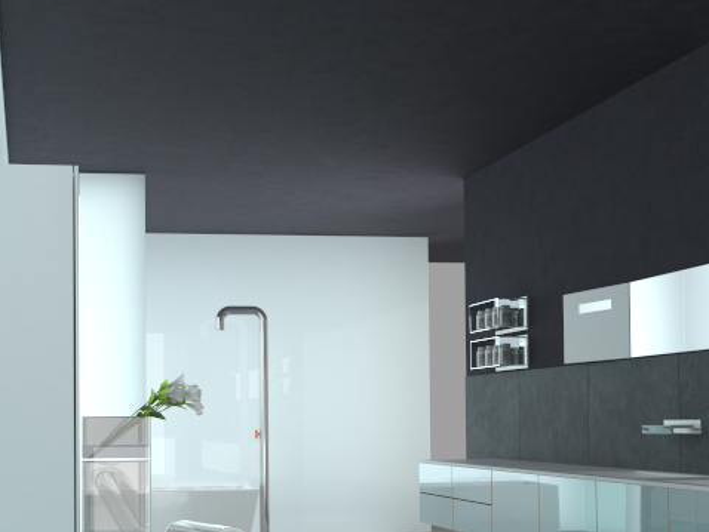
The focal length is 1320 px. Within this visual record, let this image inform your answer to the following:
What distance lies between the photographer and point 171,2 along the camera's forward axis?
745 centimetres

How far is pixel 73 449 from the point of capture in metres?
5.61

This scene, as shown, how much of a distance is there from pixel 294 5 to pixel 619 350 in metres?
3.62

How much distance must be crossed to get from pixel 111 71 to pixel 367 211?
6.37 metres

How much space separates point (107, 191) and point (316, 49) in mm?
4352

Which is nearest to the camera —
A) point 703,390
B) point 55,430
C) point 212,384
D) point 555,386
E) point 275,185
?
point 55,430

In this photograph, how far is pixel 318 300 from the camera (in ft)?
54.4

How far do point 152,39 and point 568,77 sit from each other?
297 centimetres

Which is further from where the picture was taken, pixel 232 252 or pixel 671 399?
pixel 232 252

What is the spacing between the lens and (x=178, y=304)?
52.9 feet

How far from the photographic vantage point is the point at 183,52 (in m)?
8.44

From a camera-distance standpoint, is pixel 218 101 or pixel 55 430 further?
pixel 218 101

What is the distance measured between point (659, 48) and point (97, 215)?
221 inches

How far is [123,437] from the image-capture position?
11242mm

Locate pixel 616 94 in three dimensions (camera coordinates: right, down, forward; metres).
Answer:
(1.88, -1.23, 9.87)

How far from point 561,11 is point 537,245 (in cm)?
362

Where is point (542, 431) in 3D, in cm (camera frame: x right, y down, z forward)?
(154, 138, 1095)

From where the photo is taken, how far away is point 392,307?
16782 mm

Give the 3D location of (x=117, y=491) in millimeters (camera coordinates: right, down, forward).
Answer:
(-2047, 1949, 11171)

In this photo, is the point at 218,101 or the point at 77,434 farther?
the point at 218,101

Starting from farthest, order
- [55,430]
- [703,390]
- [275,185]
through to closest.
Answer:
[275,185] → [703,390] → [55,430]

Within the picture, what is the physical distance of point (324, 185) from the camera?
13285mm

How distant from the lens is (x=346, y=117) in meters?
10.4
